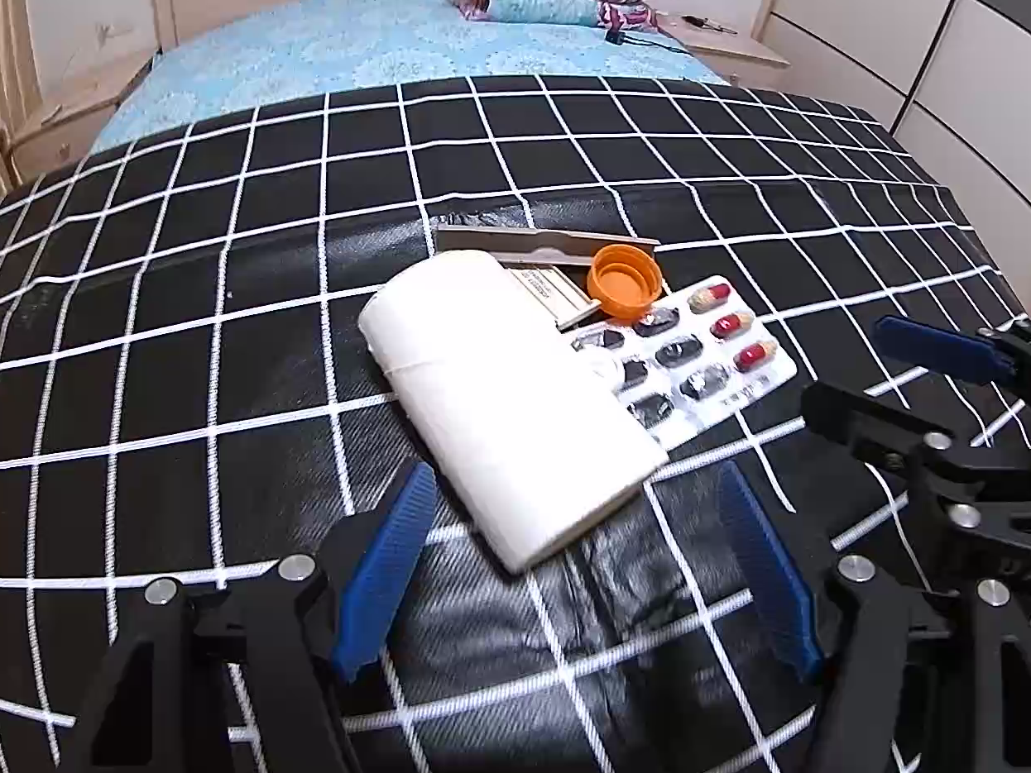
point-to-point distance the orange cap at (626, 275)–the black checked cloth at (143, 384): 21.0 centimetres
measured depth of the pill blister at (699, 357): 20.4 centimetres
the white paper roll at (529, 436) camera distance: 13.9 centimetres
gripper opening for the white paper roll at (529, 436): 5.3 centimetres
